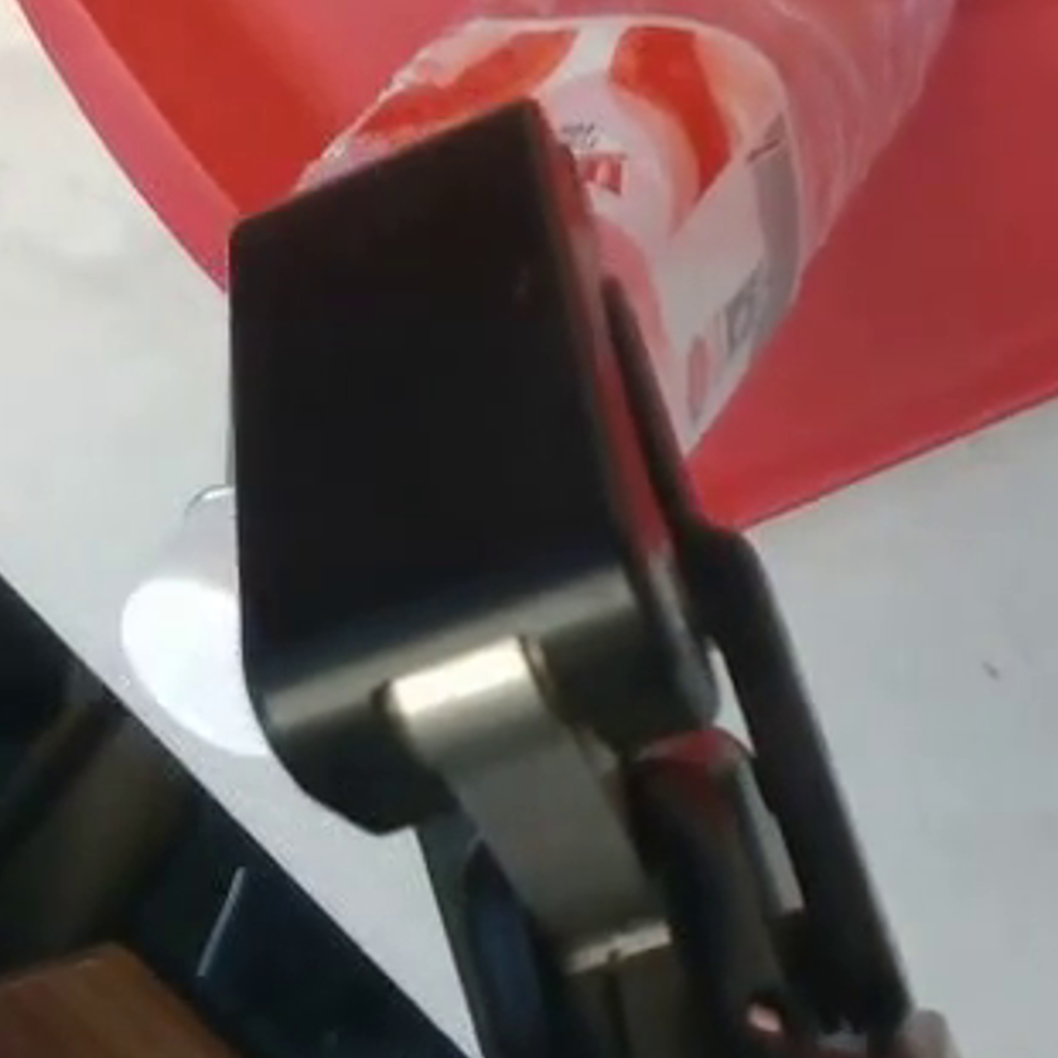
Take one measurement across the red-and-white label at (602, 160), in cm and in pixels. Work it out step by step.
True size ≈ 6.7 cm
Edge pixels: (437, 41), (788, 295)
Size in the image = √((788 - 437)² + (295 - 41)²) = 433 px
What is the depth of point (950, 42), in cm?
40.0
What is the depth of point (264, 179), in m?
0.478
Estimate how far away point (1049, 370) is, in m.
0.429
